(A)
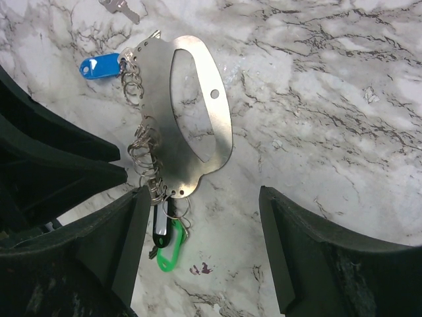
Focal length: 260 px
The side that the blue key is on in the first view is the left.
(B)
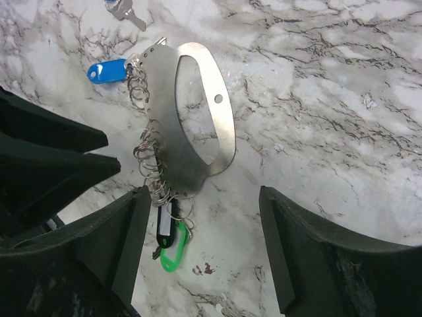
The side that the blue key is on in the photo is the left.
